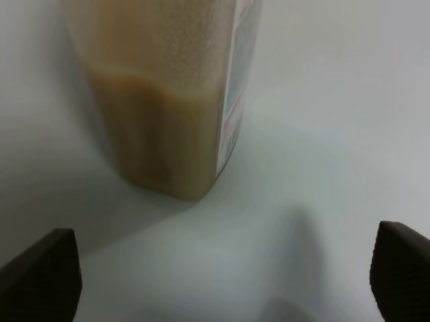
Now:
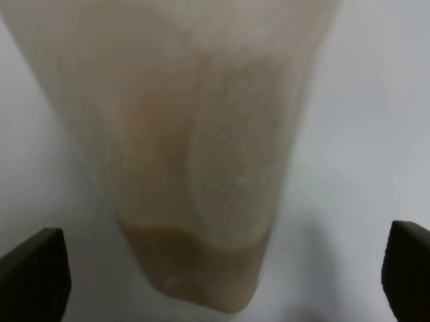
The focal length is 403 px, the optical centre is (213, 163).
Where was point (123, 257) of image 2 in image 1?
[94, 150]
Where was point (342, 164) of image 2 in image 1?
[308, 84]
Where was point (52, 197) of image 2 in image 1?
[28, 94]
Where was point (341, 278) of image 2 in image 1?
[295, 178]
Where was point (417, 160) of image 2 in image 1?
[377, 85]
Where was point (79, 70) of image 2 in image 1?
out of view
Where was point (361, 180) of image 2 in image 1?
[323, 98]
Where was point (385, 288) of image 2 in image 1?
on the gripper
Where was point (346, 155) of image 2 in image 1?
[312, 76]
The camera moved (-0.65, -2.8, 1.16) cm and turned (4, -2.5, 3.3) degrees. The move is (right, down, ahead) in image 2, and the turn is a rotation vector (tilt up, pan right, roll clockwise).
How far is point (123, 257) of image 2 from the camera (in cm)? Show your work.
Match in image 1: (94, 150)
Lens distortion: small
Corrected for the turn = (94, 150) rotated by (-4, 2.5, -3.3) degrees = (113, 184)
Parallax in y = 184 - 257 = -73 px
Pixels from centre = 184 - 163 = 21 px
Depth = (focal length * move down - pixels from centre * move ahead) / parallax = (403 * (-2.8) - 21 * 1.16) / (-73) = (-1128.4 - 24.36) / (-73) = -1152.76 / (-73) = 15.8 cm
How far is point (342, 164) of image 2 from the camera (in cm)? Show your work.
Match in image 1: (308, 84)
Lens distortion: small
Corrected for the turn = (308, 84) rotated by (-4, 2.5, -3.3) degrees = (322, 106)
Parallax in y = 106 - 164 = -58 px
Pixels from centre = 106 - 163 = -57 px
Depth = (focal length * move down - pixels from centre * move ahead) / parallax = (403 * (-2.8) - (-57) * 1.16) / (-58) = (-1128.4 - (-66.12)) / (-58) = -1062.28 / (-58) = 18.3 cm
